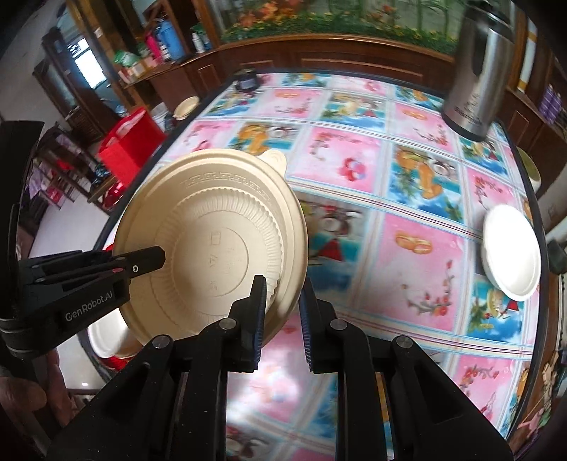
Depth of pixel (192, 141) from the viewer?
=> About 42.0 cm
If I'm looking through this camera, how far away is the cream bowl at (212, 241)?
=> About 16.5 cm
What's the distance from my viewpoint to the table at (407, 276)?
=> About 22.0 cm
